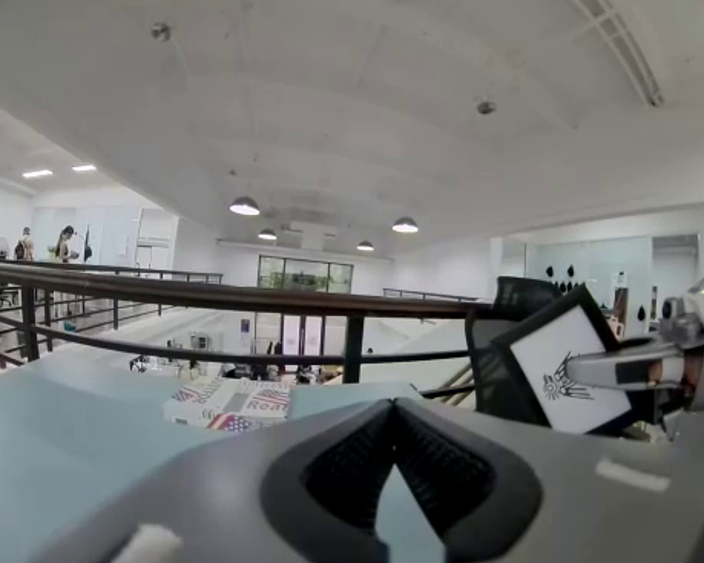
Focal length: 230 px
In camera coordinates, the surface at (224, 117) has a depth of 2.92 m.
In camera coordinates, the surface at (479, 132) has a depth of 2.82 m.
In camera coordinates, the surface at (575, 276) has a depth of 3.38 m.
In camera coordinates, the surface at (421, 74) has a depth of 2.14 m.
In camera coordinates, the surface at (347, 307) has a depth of 0.76 m.
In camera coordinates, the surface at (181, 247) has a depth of 4.66 m.
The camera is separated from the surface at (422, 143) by 3.35 m.
